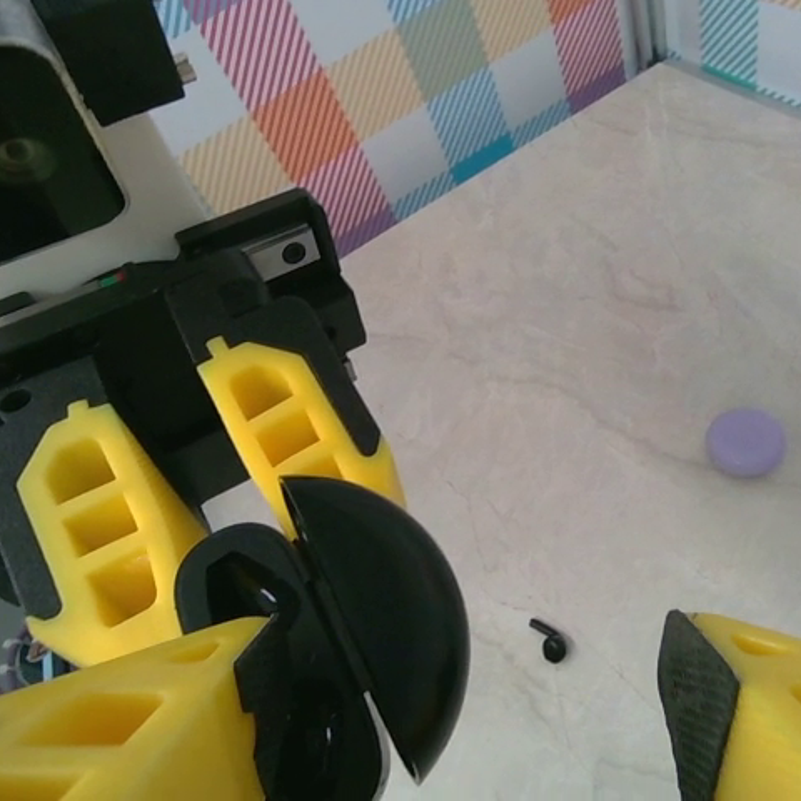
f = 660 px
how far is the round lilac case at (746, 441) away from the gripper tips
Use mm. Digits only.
392
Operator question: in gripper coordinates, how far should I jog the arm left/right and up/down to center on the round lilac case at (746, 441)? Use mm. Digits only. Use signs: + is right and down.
(187, 143)
